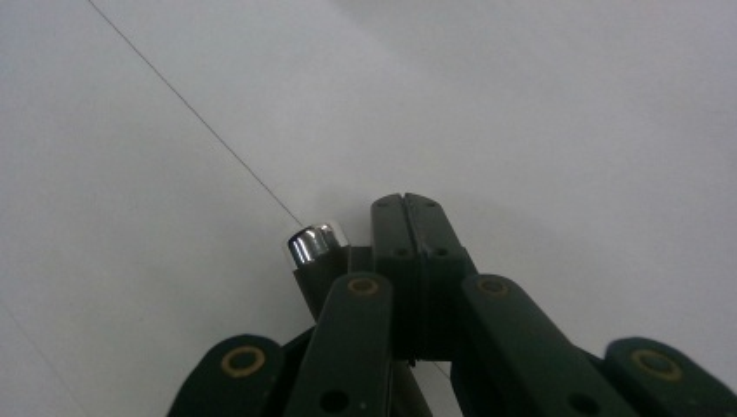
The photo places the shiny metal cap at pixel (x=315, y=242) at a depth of 9.3cm.
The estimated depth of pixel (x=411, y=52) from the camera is 13.5cm.
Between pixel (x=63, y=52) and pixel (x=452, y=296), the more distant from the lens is pixel (x=63, y=52).
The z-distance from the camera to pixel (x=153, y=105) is 13.7cm.
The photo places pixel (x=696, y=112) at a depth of 12.8cm.
